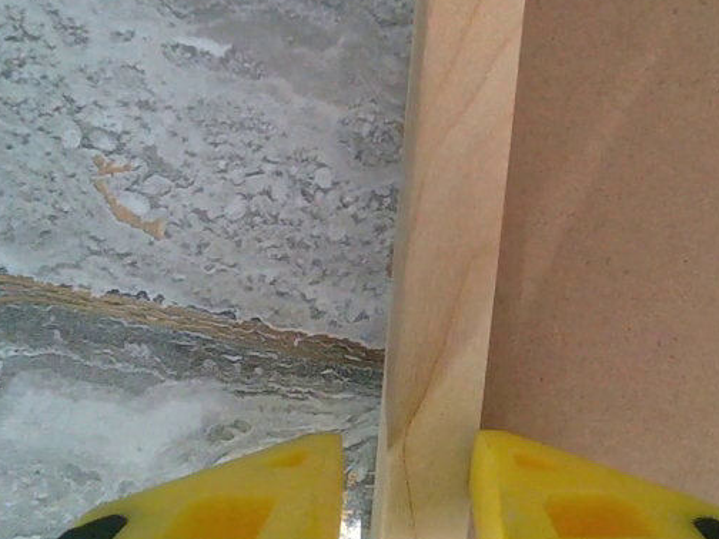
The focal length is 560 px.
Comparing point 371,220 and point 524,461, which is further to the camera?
point 371,220

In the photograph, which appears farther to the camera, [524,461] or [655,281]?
[655,281]

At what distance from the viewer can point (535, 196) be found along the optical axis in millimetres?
99

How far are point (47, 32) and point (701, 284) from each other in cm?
12.4

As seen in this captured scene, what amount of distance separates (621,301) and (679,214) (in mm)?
20

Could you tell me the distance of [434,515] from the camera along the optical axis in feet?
0.31

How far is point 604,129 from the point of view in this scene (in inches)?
3.84

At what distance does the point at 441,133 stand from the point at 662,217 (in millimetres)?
48

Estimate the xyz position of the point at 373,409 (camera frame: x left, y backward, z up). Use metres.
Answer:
(-0.003, -0.107, -0.026)

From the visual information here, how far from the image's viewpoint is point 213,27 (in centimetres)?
9.4

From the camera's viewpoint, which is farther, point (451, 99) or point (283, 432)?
point (283, 432)

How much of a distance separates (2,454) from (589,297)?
10.9 cm

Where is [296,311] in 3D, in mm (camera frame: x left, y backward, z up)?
(11, -103, -8)

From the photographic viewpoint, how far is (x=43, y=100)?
0.09m

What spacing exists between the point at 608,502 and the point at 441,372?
0.102 feet

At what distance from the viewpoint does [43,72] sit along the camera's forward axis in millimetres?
94

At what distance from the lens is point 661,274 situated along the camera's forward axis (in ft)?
0.33

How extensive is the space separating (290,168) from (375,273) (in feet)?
0.08

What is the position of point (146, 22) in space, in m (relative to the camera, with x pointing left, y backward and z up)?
(0.035, -0.093, 0.041)

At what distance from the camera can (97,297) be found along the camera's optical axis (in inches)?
3.93

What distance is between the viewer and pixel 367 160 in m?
0.10
